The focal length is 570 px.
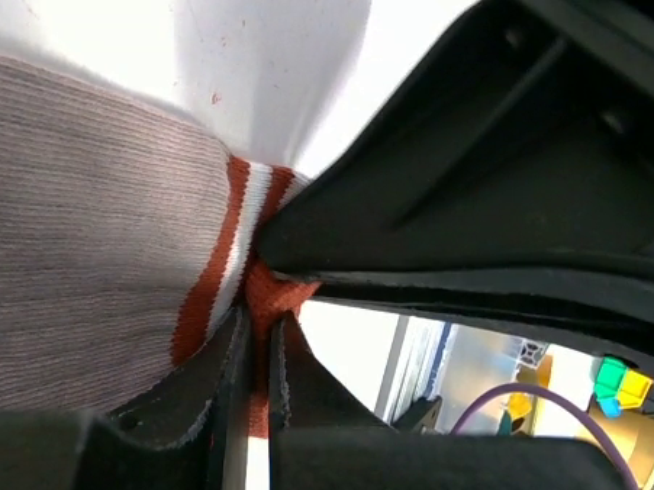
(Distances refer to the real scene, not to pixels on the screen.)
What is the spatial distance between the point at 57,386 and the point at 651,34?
12.2cm

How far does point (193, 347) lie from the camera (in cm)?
13.5

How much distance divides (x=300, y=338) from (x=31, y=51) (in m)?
0.072

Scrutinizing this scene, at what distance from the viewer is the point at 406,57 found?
196 millimetres

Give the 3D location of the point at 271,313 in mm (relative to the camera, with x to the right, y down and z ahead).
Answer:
(-14, 17, 139)

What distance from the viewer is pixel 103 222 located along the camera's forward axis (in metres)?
0.104

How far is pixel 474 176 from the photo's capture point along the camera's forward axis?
0.117 metres

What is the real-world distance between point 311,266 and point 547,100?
58mm

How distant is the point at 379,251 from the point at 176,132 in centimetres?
4.8

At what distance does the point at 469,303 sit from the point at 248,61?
0.237 feet

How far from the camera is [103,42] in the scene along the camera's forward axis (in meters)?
0.092

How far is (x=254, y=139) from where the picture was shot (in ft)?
0.450

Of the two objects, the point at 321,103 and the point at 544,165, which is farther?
the point at 321,103

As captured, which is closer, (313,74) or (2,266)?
(2,266)

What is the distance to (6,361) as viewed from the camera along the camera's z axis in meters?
0.094

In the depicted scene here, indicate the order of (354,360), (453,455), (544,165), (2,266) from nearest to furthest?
(453,455), (2,266), (544,165), (354,360)

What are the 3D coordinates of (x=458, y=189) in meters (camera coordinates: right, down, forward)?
(0.027, -0.011, 0.118)

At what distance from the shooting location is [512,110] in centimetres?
11.0

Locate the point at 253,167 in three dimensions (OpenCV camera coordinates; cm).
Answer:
(-1.8, -1.8, 13.4)

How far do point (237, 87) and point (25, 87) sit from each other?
51 mm

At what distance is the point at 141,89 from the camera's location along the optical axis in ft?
0.336

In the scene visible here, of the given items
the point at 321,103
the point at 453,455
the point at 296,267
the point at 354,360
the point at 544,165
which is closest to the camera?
the point at 453,455

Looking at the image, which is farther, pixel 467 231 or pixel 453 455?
pixel 467 231
